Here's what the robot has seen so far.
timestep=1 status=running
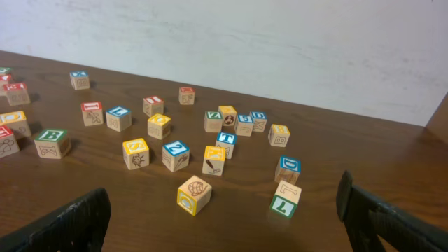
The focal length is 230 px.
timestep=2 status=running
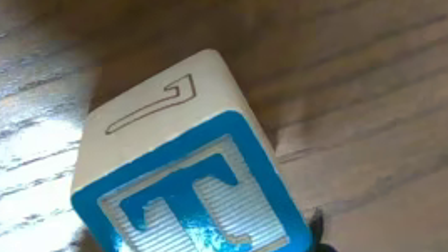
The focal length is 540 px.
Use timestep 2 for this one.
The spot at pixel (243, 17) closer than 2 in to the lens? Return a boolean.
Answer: false
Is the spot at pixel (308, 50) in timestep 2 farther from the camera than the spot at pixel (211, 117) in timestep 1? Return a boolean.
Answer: false
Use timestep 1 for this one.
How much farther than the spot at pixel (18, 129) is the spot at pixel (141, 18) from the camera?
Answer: ~8.2 in
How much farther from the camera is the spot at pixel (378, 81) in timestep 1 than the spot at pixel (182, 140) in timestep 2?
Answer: 19.7 in
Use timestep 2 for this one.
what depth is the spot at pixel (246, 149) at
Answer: ~3.3 in
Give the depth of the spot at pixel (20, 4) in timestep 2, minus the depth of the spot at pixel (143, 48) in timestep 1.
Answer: -18.9 in
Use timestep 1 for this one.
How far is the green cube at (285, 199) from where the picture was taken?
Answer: ~11.3 in
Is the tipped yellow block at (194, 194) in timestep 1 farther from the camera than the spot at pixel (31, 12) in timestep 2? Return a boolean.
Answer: true
